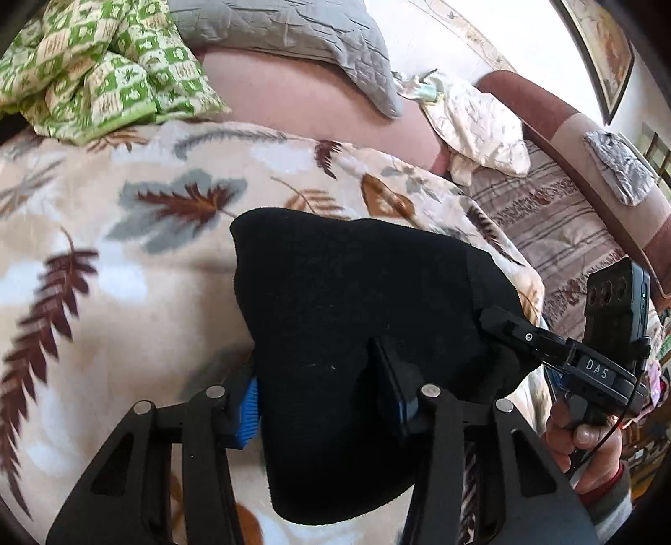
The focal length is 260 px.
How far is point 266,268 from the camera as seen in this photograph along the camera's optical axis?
4.43 inches

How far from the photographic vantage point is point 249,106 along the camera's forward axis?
417mm

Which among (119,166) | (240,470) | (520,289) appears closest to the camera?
(240,470)

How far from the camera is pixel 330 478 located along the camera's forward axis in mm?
77

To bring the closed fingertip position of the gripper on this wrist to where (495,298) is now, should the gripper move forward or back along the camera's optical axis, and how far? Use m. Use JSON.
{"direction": "forward", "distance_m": 0.027}

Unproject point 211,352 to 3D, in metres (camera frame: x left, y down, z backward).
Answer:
(0.075, 0.053, -0.158)

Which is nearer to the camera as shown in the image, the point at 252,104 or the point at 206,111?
the point at 206,111

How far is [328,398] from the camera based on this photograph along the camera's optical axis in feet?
0.305

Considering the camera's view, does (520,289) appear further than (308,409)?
Yes

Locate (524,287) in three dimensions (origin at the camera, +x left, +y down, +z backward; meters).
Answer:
(-0.323, 0.022, -0.320)

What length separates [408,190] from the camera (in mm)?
472

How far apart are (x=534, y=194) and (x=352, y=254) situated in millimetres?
680

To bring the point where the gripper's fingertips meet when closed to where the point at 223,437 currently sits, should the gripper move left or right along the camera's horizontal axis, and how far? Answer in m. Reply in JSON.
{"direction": "left", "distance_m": 0.030}

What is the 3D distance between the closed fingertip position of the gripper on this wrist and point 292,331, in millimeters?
35

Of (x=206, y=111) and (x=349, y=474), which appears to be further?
(x=206, y=111)

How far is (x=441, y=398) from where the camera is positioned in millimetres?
71

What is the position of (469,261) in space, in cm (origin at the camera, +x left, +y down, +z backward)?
(-10.6, -0.9, -16.5)

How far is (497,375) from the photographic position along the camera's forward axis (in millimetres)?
120

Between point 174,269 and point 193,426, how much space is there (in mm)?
152

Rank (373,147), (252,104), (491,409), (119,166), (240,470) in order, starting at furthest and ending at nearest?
(373,147), (252,104), (119,166), (240,470), (491,409)

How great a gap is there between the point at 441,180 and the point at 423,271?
59.7 centimetres

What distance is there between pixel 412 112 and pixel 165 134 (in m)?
0.555

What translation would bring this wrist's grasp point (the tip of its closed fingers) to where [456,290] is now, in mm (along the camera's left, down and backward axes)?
(-85, -24, -18)

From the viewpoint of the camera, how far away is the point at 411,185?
492mm

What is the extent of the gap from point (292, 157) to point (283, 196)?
0.389 feet

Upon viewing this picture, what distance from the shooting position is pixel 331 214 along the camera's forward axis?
318 millimetres

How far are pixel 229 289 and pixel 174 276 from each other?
0.153ft
